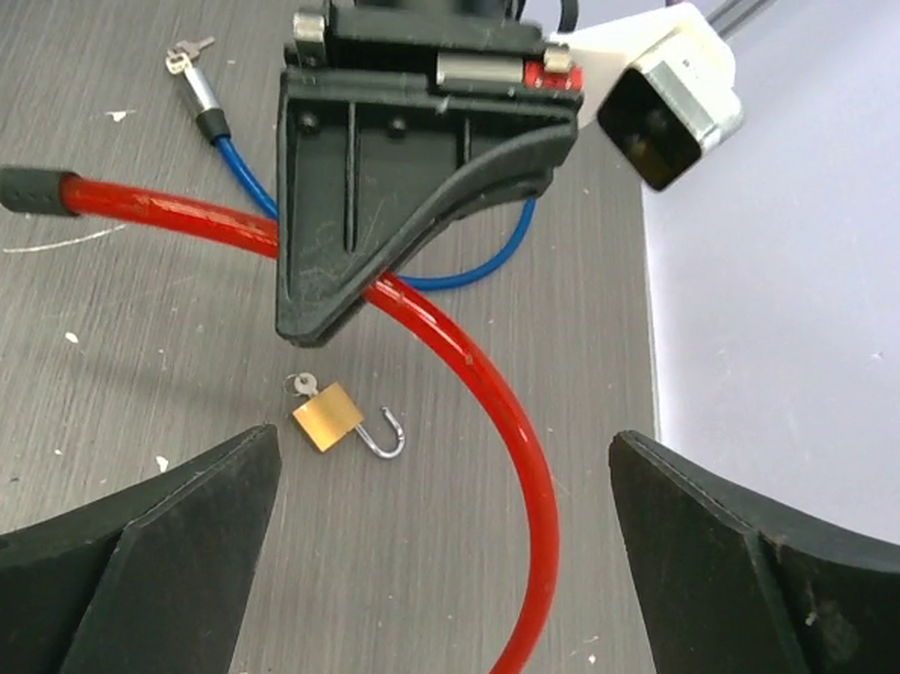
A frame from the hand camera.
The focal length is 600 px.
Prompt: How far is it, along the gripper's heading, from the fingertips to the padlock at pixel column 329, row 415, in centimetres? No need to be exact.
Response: 19

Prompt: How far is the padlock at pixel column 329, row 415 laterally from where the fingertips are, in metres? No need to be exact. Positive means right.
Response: -0.09

